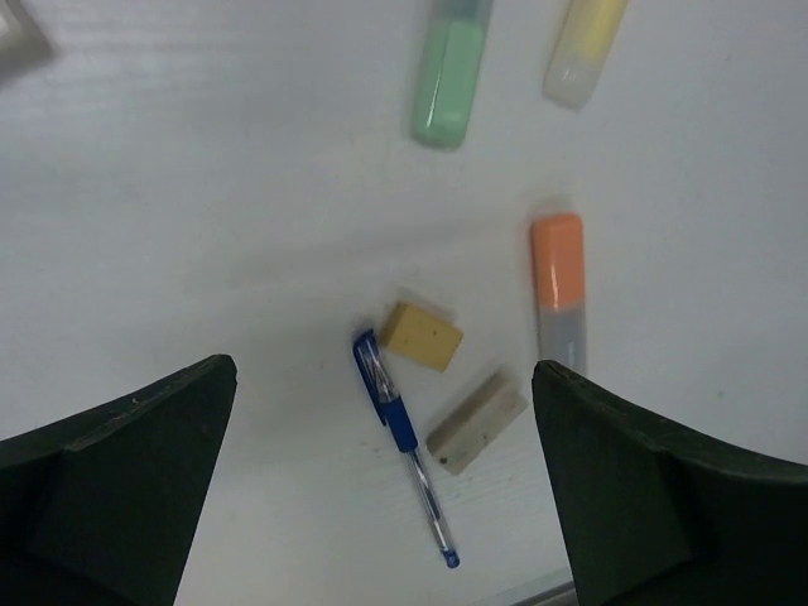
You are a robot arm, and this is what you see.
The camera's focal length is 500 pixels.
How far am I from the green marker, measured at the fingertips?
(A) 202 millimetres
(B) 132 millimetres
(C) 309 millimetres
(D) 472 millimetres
(B)
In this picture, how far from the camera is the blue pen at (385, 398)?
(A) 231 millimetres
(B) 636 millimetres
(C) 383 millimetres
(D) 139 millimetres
(A)
